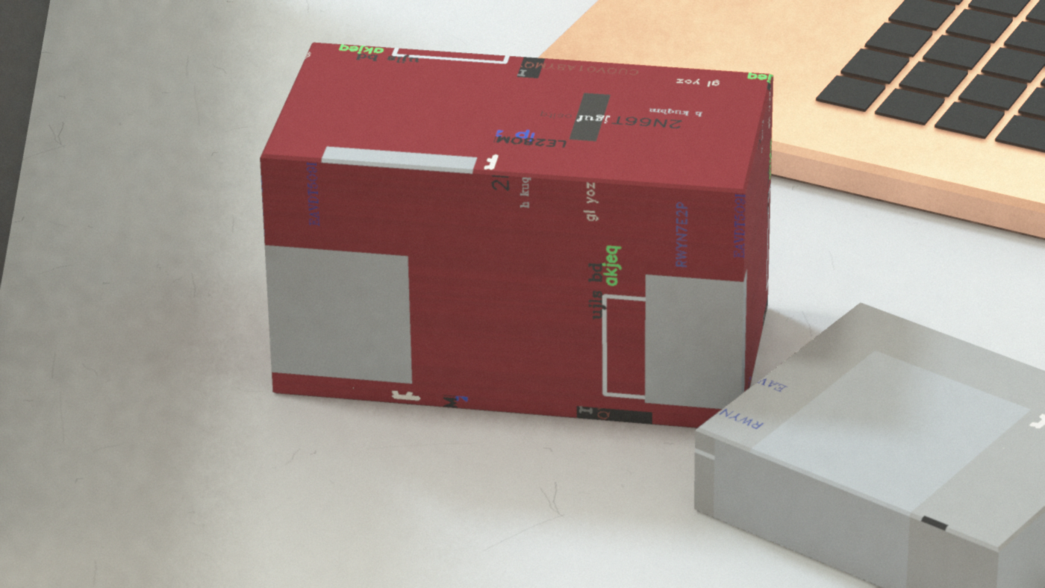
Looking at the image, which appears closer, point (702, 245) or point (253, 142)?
point (702, 245)

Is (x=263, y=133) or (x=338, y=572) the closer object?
(x=338, y=572)

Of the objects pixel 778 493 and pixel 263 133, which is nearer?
pixel 778 493

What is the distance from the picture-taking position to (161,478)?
3.344 feet

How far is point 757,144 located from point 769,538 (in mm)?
105

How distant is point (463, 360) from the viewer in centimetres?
103.7

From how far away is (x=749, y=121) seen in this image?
1026 millimetres

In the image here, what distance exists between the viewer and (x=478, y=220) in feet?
3.323

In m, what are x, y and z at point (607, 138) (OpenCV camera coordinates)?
(0.022, -0.041, 1.019)

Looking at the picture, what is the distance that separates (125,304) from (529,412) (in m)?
0.128

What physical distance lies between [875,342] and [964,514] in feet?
0.265

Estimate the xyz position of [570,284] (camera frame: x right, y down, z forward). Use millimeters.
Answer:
(13, -2, 1018)

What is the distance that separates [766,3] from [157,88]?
0.628 ft

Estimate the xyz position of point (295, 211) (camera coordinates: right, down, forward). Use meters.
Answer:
(-0.060, -0.022, 1.021)

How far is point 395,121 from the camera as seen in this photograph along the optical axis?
1028 millimetres

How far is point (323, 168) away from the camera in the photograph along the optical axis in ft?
3.322

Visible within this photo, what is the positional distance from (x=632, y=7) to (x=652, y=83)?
0.577ft

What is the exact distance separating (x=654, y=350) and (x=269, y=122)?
204 mm

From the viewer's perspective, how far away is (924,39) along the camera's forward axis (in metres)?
1.194

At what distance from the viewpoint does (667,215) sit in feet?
3.289

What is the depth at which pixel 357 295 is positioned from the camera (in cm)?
103.1
